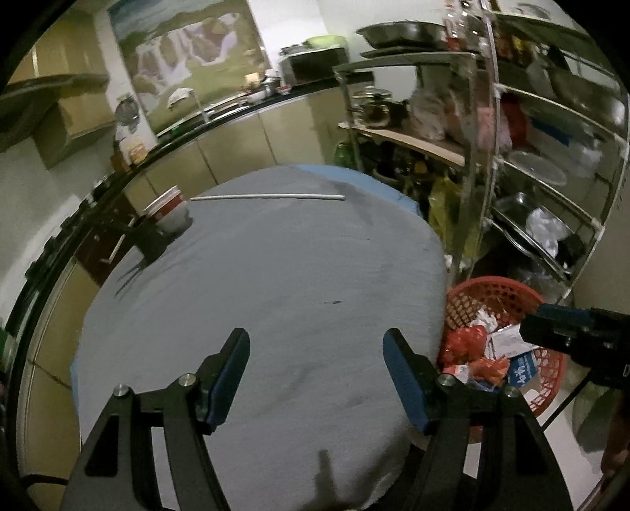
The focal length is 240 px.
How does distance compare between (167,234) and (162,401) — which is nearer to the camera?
(162,401)

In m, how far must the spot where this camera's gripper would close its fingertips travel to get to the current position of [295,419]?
0.150

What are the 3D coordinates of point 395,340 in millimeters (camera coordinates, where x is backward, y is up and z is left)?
(-105, -33, -38)

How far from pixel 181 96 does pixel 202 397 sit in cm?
200.6

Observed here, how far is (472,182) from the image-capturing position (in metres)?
0.496

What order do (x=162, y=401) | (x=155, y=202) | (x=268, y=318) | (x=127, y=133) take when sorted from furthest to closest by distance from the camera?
1. (x=127, y=133)
2. (x=155, y=202)
3. (x=268, y=318)
4. (x=162, y=401)

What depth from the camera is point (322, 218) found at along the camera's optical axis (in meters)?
0.443

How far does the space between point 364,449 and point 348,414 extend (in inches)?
1.64

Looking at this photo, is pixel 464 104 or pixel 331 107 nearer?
pixel 464 104

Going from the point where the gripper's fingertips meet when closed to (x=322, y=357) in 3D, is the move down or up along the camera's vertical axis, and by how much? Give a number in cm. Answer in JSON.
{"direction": "down", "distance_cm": 6.5}

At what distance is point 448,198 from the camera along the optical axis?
2.236 ft

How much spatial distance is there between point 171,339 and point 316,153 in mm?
1565

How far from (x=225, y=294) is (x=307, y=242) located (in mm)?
160

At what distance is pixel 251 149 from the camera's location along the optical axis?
4.638ft

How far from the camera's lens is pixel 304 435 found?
202mm

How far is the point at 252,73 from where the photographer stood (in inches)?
52.34

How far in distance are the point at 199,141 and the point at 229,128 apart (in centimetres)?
21.0

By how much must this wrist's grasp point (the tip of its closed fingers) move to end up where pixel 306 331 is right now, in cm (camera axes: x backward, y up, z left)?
(-15.8, -4.1, 0.9)

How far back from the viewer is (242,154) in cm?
141.1

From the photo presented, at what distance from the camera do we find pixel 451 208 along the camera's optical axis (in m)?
0.690

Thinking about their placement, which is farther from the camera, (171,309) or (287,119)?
(287,119)

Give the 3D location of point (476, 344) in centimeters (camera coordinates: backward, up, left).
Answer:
(-29.2, -11.2, -24.4)

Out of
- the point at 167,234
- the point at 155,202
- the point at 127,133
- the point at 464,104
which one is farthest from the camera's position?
the point at 127,133

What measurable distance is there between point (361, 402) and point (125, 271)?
702 millimetres

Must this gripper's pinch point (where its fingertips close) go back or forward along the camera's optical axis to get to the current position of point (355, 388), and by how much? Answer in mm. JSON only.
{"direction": "forward", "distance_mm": 95}

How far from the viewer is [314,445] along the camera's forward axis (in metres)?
0.193

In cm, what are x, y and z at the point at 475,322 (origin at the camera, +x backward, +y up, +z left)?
(-34.7, -9.2, -28.0)
